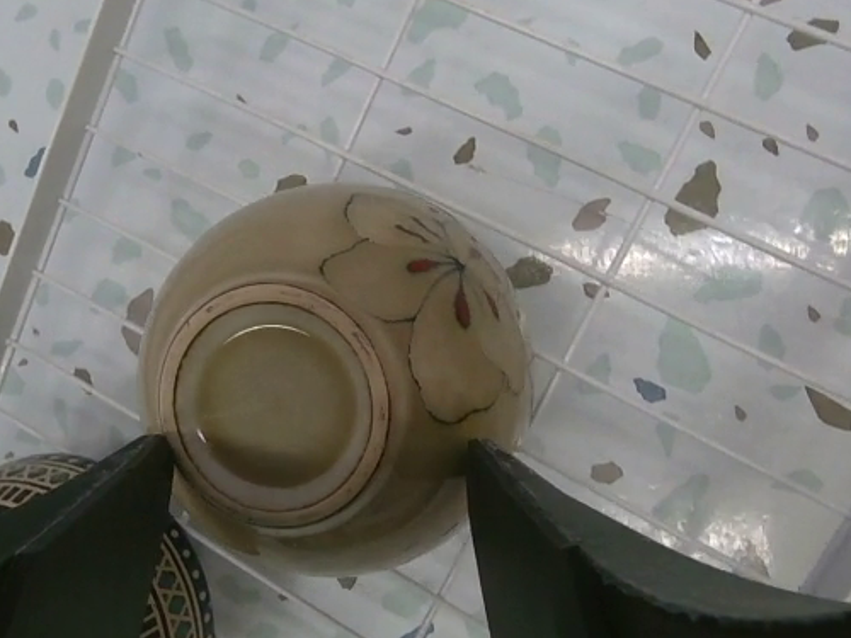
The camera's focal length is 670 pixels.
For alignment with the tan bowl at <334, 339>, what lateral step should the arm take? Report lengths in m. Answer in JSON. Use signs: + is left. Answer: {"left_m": -0.004}
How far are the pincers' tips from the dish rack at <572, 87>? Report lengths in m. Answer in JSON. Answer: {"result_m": 0.156}
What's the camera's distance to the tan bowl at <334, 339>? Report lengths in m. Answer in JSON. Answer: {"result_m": 0.126}
